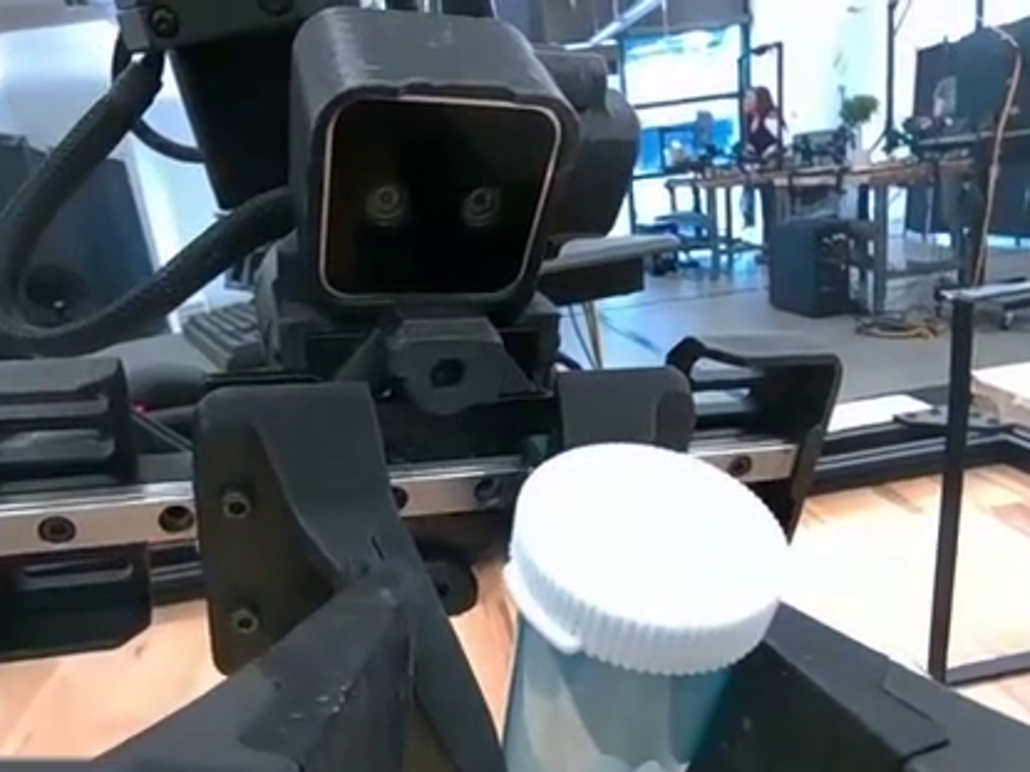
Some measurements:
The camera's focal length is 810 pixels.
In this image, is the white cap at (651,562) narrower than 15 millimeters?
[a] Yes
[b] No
[b] No
